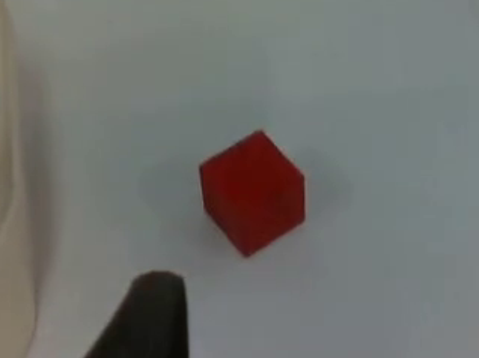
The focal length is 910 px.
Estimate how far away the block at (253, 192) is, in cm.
59.5
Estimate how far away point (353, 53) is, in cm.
70.9
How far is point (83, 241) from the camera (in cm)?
60.9
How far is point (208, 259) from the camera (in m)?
0.594
